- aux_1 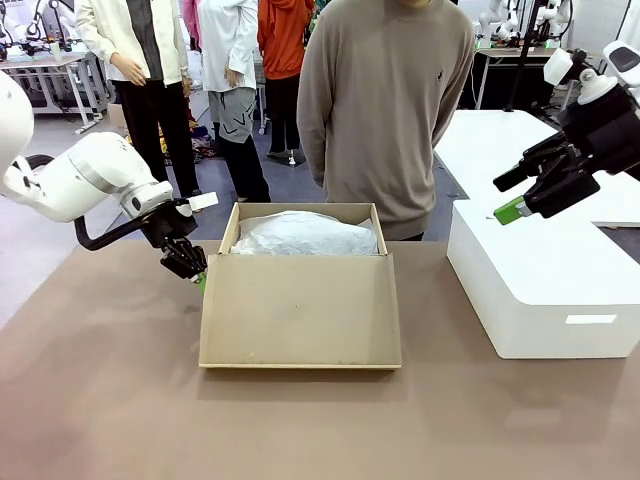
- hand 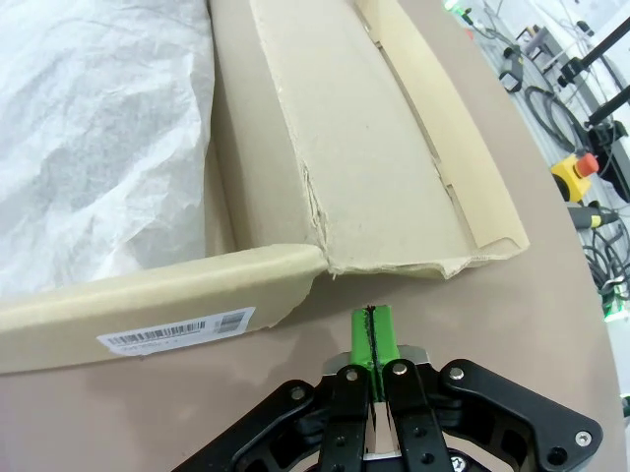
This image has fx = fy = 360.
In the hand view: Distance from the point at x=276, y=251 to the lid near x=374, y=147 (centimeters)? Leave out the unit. 8.1
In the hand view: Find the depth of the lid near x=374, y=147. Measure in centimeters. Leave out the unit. 15.0
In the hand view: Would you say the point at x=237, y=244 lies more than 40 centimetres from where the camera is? No
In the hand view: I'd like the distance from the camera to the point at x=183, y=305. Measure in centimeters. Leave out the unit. 8.2
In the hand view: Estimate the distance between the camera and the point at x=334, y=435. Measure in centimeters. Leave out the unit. 8.4
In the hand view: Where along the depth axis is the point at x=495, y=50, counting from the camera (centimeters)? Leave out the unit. 69.8
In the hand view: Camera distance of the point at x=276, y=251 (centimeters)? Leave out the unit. 9.0
